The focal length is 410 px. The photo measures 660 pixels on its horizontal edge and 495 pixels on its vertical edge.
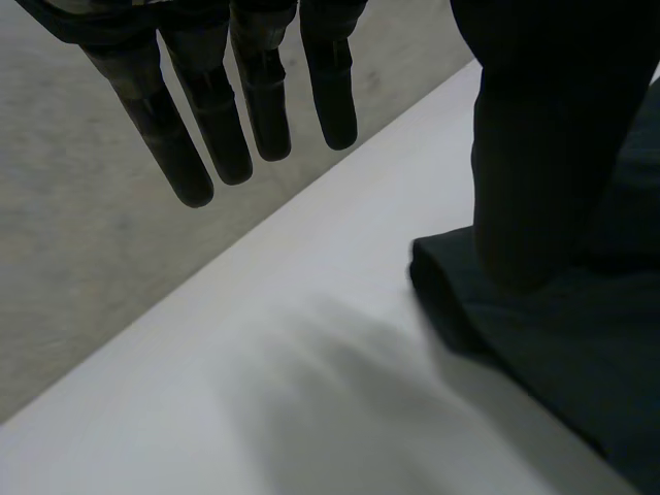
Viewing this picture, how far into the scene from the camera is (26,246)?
42.9cm

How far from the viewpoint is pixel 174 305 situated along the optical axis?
471mm

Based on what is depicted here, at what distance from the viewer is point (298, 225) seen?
0.482 meters

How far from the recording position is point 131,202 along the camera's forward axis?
47.5 cm

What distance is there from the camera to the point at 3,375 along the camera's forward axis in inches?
17.15

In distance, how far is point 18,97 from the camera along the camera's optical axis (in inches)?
16.07

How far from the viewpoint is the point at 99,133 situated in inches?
17.68

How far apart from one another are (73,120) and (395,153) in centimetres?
36.9

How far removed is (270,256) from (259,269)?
22mm

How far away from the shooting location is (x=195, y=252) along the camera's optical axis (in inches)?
20.55

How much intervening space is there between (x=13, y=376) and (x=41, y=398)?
3.8cm

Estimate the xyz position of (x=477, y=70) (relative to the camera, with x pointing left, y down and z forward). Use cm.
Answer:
(-23.6, -28.9, 64.5)

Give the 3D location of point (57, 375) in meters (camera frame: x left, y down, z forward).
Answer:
(0.314, 0.144, 0.461)

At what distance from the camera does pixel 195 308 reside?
43.5cm

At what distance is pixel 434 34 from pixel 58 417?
2.431 feet

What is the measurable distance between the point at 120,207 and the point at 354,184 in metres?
0.278

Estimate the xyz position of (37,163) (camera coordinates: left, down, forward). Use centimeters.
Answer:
(31.0, -9.3, 42.4)

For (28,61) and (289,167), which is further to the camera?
(289,167)

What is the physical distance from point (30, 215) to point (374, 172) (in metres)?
0.383

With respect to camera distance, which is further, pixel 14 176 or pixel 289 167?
pixel 289 167
